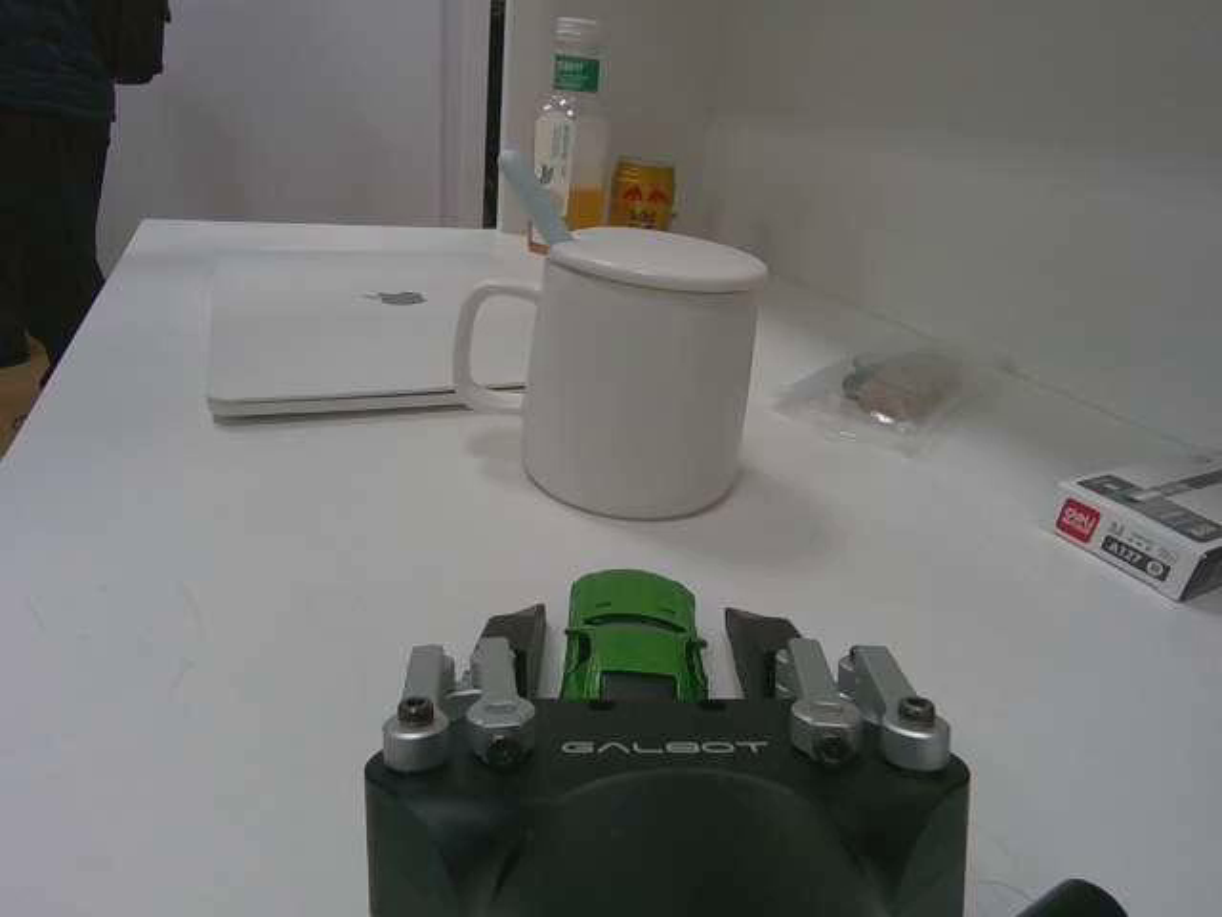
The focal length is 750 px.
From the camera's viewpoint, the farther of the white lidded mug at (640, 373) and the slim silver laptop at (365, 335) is the slim silver laptop.
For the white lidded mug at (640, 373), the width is 11.6 cm.
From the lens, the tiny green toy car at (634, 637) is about 19.4 cm away.
